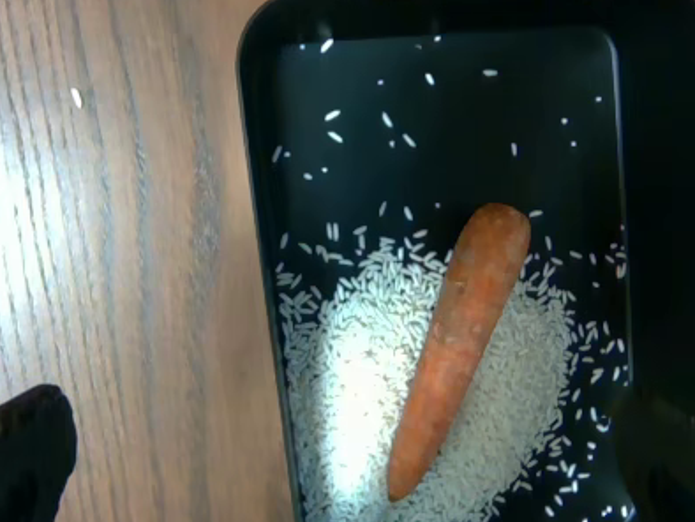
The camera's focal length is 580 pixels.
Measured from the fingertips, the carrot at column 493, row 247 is 143 millimeters away.
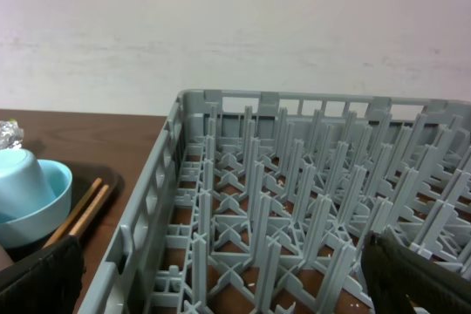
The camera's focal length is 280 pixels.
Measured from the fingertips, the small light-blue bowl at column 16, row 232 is 272 millimeters away.
